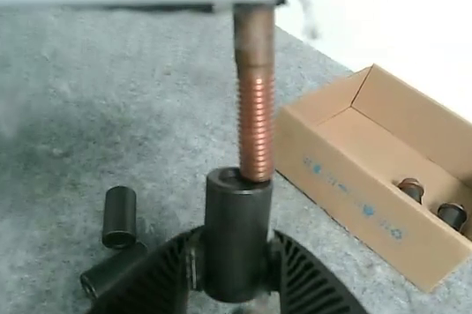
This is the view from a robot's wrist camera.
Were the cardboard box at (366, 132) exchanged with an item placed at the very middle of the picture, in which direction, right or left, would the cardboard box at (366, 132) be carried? Left.
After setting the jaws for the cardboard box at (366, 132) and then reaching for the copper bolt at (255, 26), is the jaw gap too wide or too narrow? Too wide.
